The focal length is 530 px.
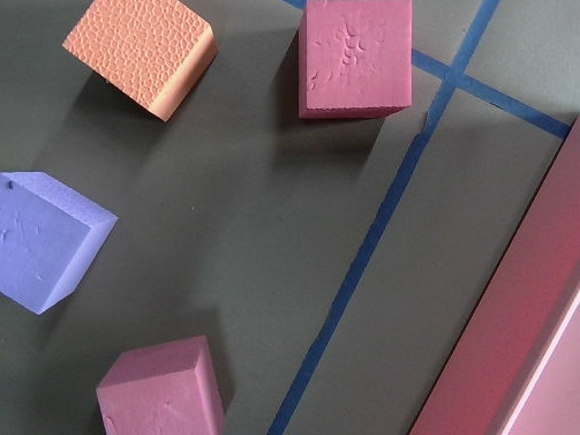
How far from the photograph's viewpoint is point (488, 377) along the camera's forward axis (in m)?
0.32

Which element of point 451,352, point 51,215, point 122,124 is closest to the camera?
point 51,215

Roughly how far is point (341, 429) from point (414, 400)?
2.13 inches

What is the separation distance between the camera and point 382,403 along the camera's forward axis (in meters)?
0.38

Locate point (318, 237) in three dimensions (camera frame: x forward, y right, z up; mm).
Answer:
(366, 20, -13)

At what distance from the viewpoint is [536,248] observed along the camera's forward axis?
33.9 centimetres

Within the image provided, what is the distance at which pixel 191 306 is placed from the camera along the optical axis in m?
0.37

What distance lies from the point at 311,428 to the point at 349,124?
0.694 feet

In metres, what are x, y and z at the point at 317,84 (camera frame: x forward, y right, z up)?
(0.302, 0.016, 0.076)

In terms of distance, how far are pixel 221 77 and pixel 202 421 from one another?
0.22m

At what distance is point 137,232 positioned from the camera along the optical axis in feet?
1.18

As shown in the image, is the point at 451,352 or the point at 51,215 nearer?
the point at 51,215

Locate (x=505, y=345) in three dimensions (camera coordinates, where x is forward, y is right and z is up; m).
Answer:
(0.317, 0.124, -0.074)

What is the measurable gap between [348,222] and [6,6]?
27.2 cm

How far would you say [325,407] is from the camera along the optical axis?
1.235ft

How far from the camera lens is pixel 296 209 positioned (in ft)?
1.20

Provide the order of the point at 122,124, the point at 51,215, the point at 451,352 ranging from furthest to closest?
the point at 451,352 > the point at 122,124 > the point at 51,215

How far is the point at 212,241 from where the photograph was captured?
14.28 inches

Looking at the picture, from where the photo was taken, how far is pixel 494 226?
0.37m

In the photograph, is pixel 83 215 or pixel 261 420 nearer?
pixel 83 215

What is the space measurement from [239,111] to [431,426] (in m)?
0.24

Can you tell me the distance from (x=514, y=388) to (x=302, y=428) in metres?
0.15

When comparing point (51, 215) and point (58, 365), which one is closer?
point (51, 215)
